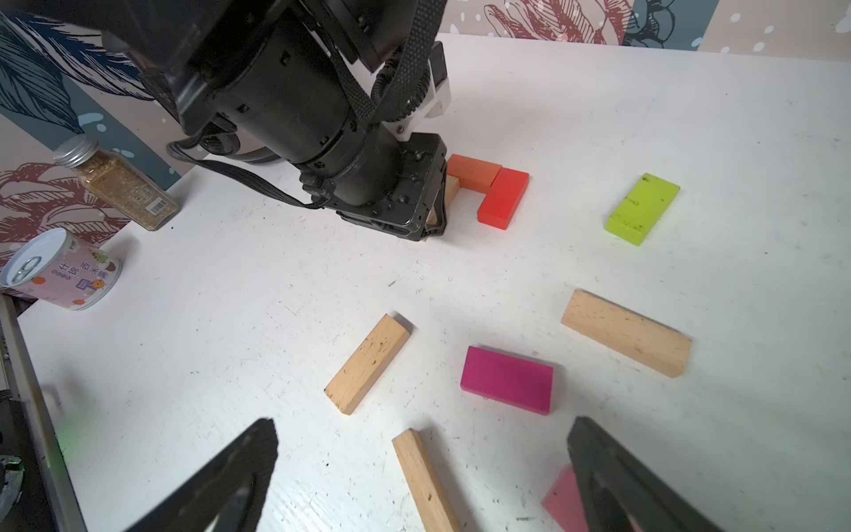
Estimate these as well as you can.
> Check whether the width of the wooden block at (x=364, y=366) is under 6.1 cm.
Yes.
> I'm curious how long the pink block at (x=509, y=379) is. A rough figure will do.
6 cm.
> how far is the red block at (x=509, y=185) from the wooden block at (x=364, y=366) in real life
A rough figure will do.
21 cm.
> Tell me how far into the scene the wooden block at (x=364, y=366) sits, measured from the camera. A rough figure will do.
24 cm.
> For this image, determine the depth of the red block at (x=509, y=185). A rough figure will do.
30 cm.
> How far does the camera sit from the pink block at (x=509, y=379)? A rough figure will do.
21 cm.
